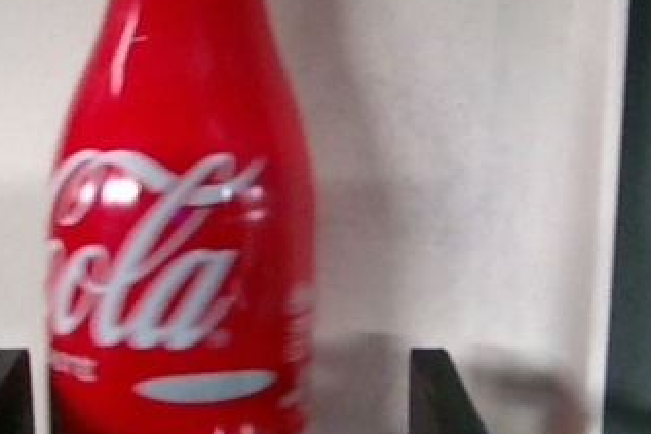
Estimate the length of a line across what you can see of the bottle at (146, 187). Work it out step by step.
Physical size ≈ 4.7 cm
Endpoints: (52, 187), (311, 187)
Size in pixels = 311 − 52 = 259 px
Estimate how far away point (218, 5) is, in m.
0.140
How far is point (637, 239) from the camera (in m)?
0.163
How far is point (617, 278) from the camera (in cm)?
16.4
